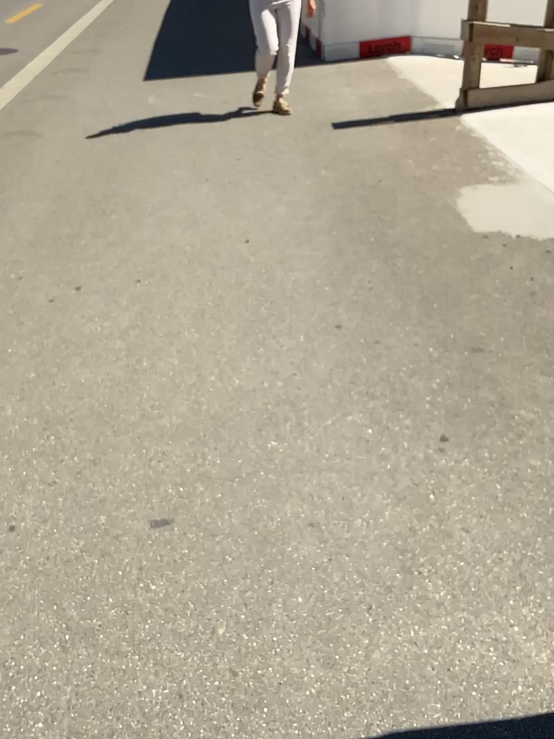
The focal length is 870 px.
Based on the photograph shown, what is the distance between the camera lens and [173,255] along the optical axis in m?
3.86

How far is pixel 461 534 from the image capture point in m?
2.13

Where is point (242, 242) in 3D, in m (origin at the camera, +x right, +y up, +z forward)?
(-0.16, 0.58, 3.94)

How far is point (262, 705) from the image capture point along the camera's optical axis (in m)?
1.72

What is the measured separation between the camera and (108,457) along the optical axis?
248cm

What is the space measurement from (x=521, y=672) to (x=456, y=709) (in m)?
0.16

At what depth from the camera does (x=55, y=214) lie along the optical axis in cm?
446

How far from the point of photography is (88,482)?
238 cm

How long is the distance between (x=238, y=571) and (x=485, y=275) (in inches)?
73.9

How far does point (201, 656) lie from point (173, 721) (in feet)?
0.54

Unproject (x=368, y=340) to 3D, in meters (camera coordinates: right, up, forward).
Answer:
(0.32, 0.10, 3.03)

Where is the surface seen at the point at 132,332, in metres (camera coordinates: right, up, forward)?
(-0.54, 0.14, 3.19)

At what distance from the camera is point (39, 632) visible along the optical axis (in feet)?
6.25

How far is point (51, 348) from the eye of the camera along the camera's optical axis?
10.2ft

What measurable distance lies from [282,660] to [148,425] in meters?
1.00

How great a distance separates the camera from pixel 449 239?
12.6 feet

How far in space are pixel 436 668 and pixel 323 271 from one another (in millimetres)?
2083

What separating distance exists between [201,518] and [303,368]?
0.81 meters
